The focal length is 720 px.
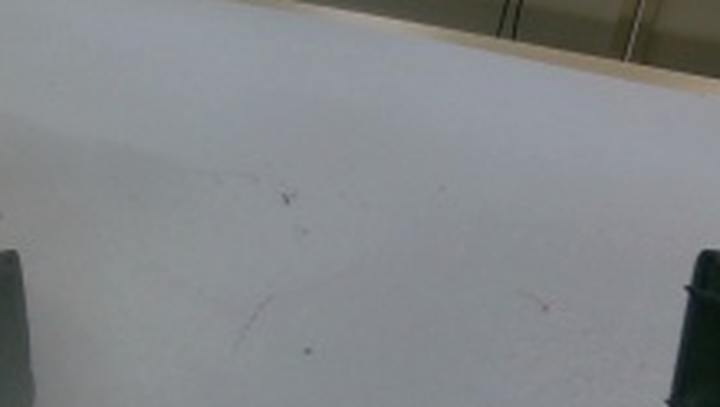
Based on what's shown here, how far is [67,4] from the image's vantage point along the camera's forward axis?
49.5 centimetres

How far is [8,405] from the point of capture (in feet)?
0.250

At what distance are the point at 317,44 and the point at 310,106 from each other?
101mm

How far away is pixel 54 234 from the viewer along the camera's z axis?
0.792 ft

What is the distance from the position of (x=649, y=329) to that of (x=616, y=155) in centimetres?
12.9

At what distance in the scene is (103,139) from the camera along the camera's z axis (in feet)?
1.023

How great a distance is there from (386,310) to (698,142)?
0.212 meters

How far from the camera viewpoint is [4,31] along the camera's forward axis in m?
0.434

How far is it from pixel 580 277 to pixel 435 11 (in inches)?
55.44

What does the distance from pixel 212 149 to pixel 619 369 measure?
0.186 metres

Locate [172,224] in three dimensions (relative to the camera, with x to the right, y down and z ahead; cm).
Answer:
(-6.8, 0.8, 25.4)

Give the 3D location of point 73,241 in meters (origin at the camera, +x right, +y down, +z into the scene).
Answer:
(-0.100, 0.013, 0.240)

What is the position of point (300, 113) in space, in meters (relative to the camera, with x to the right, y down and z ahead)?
(-0.030, -0.044, 0.352)

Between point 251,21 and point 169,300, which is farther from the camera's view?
point 251,21

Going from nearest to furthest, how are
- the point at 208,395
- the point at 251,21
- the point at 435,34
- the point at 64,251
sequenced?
the point at 208,395 → the point at 64,251 → the point at 251,21 → the point at 435,34

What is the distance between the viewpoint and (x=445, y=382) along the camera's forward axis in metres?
0.196

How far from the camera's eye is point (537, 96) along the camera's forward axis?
0.396 m

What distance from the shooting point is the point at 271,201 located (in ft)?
0.903

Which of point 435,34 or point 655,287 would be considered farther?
point 435,34

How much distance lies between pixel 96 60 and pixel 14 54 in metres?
0.051

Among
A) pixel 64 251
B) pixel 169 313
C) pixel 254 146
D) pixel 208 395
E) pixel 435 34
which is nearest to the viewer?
pixel 208 395

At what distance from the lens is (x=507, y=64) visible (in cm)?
44.0
